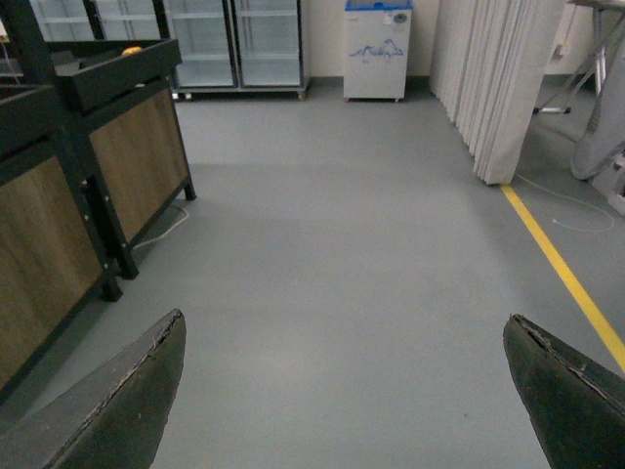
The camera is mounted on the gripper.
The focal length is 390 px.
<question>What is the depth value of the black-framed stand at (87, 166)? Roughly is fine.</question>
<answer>I'd say 116 cm.</answer>
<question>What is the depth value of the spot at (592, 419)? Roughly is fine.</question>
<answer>I'd say 7 cm.</answer>
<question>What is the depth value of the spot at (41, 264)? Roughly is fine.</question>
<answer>I'd say 101 cm.</answer>
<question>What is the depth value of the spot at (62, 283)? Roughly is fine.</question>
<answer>I'd say 109 cm.</answer>
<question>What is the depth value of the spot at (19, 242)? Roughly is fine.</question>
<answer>I'd say 94 cm.</answer>
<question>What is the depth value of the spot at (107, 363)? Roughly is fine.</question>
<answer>I'd say 7 cm.</answer>
